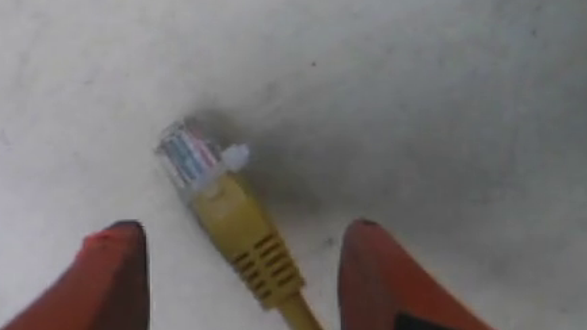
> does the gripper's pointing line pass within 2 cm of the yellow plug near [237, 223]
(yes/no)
yes
